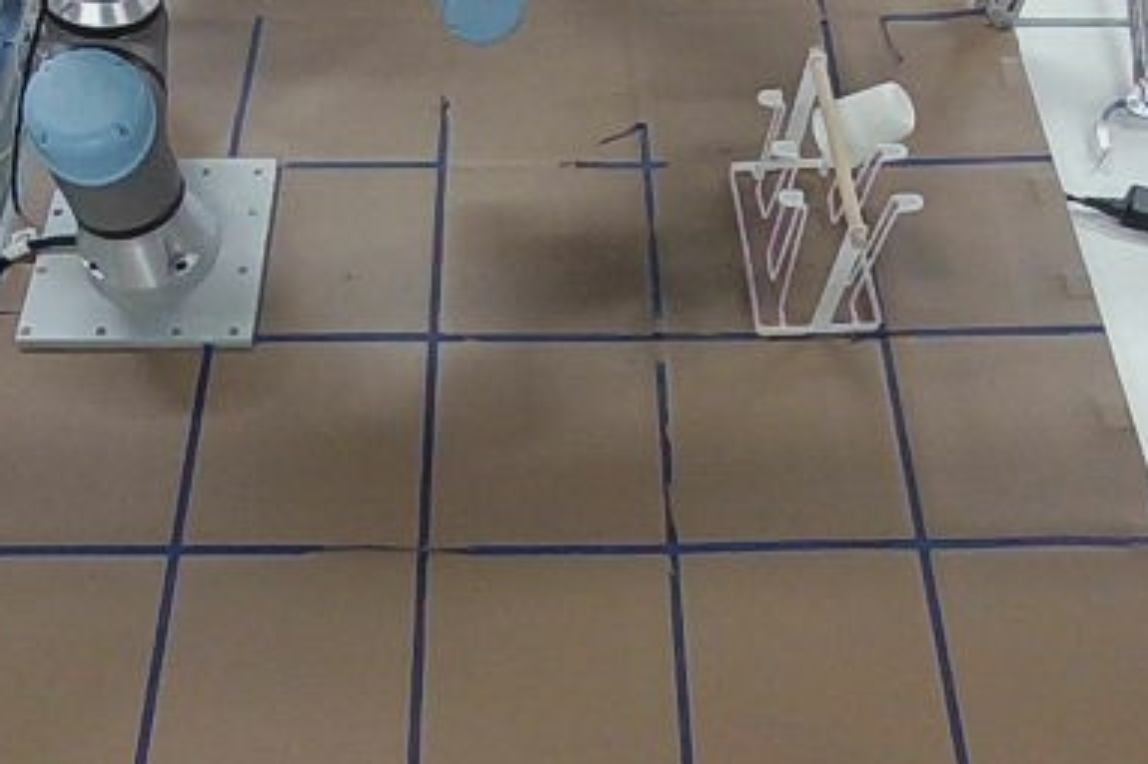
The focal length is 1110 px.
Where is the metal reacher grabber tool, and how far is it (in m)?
(1143, 100), 1.417 m
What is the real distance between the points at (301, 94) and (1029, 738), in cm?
105.2
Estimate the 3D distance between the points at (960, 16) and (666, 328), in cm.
61.1
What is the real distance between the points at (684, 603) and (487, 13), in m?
0.564
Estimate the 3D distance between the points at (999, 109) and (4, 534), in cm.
120.5
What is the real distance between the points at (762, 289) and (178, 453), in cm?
63.5
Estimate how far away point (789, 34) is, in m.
1.397
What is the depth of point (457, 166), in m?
1.299
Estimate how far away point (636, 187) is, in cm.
127.9
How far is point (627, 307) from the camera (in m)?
1.197
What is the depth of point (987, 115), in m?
1.328
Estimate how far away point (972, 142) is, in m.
1.306
